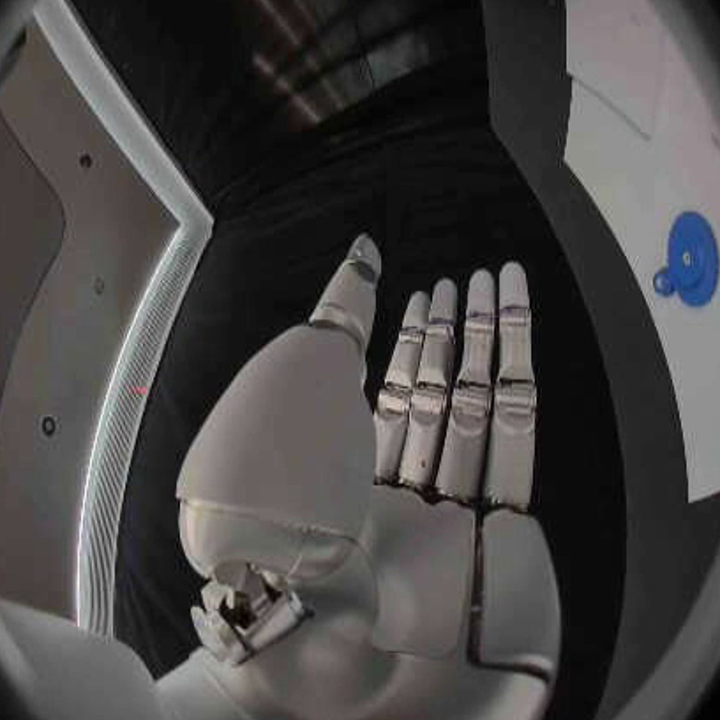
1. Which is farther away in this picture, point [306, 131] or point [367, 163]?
Given point [306, 131] and point [367, 163], the farther one from the lens is point [306, 131].
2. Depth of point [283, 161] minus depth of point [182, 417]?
The additional distance from the camera to point [283, 161], beyond point [182, 417], is 33.8 cm.
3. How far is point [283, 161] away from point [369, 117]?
The Euclidean distance from point [283, 161] to point [369, 117] measures 61.3 cm.
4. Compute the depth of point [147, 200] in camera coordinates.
The z-distance from the camera to point [147, 200] is 112.6 cm.
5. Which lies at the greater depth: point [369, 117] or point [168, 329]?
Given point [369, 117] and point [168, 329], the farther one from the lens is point [168, 329].
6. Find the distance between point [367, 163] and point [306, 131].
Going straight from point [367, 163] to point [306, 131] covers 50.0 cm.
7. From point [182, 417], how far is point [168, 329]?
The distance from point [182, 417] to point [168, 329] is 68.5 cm.
